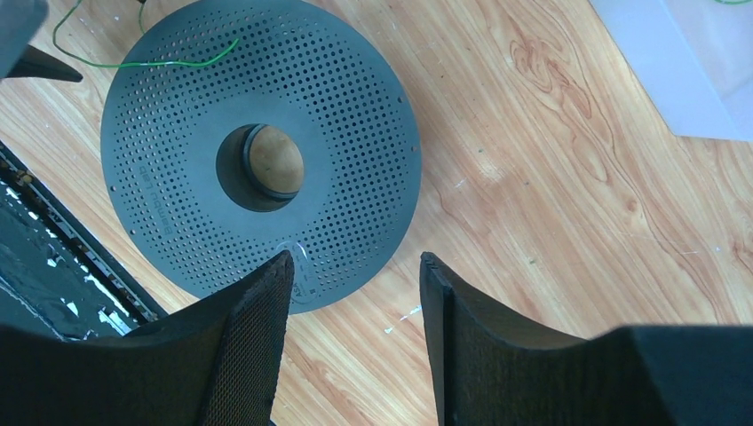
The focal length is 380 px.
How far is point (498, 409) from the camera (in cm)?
6.2
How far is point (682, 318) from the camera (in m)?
0.326
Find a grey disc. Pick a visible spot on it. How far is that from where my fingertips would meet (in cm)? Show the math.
Where the fingertips would meet: pixel (357, 261), depth ≈ 14.9 cm
Grey disc: pixel (305, 80), depth ≈ 22.2 cm
Ahead = object depth − fingertip depth = 22.2 − 14.9 = 7.3 cm
Right of the fingertips ≈ -3.4 cm
Down from the fingertips ≈ -9.5 cm
Distance = √(ahead² + right² + down²) = √(7.3² + (-3.4)² + (-9.5)²) = 12.5 cm
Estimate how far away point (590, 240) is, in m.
0.311
